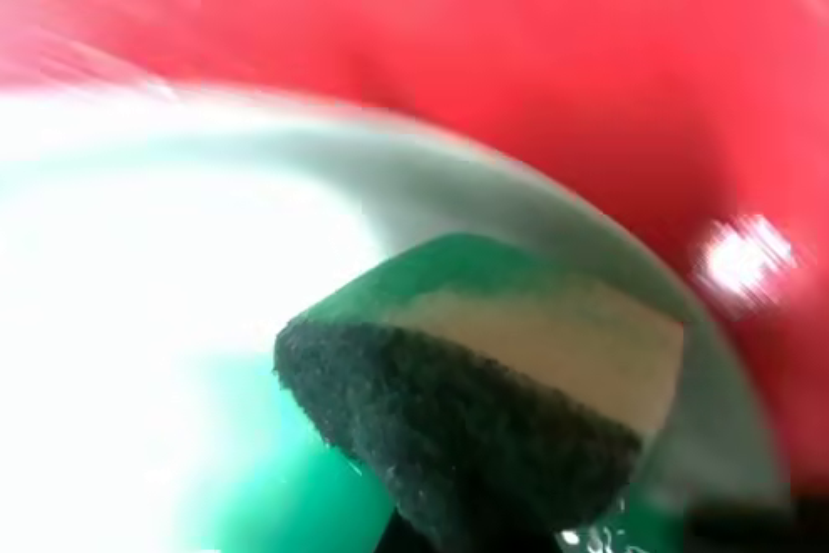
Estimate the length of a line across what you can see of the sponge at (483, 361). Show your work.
Actual size ≈ 4.8 cm
Edge pixels: (392, 260), (610, 503)
Apparent size = √((610 − 392)² + (503 − 260)²) = 326 px
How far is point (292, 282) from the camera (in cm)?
8.2
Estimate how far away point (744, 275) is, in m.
0.115
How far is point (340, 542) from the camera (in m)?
0.094
